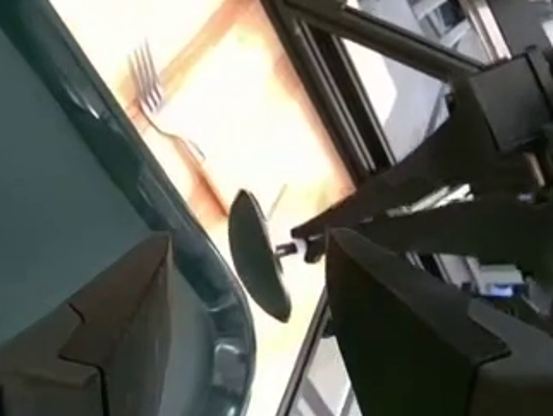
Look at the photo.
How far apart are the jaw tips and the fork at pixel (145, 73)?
approx 26.7 centimetres
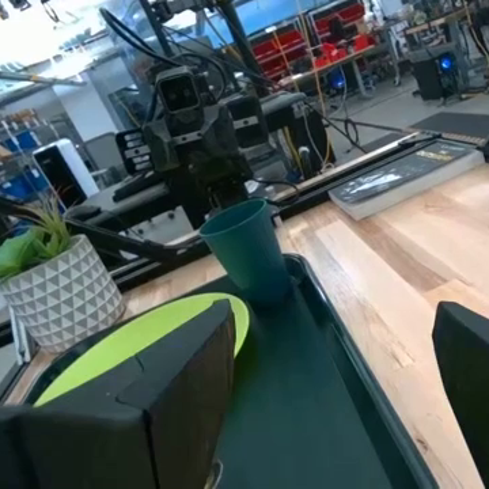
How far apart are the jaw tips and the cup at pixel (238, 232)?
approx 35.8 centimetres
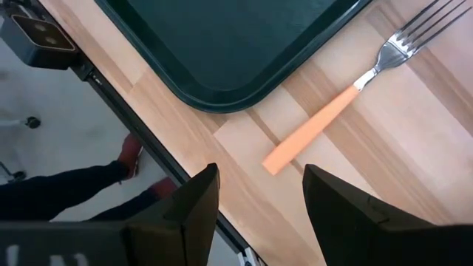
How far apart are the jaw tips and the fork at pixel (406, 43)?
approx 19.6 centimetres
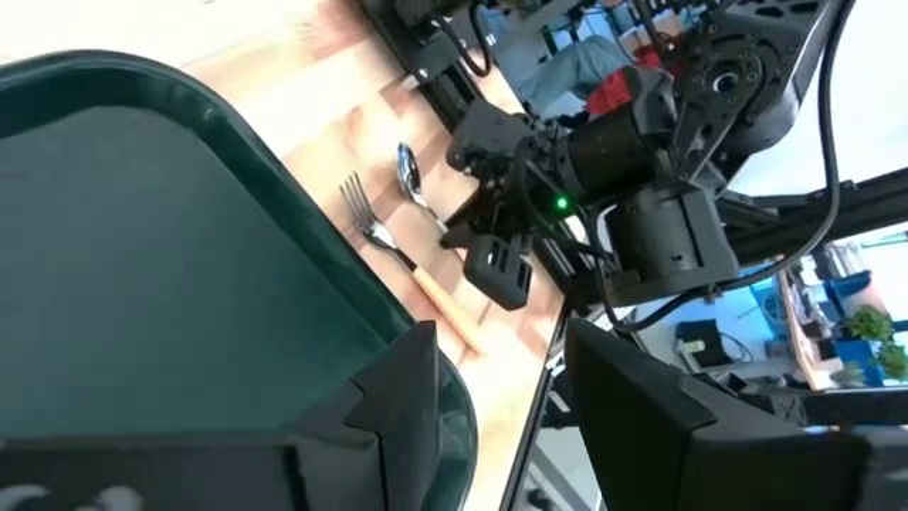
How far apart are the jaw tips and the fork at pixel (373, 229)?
approx 27.2 centimetres
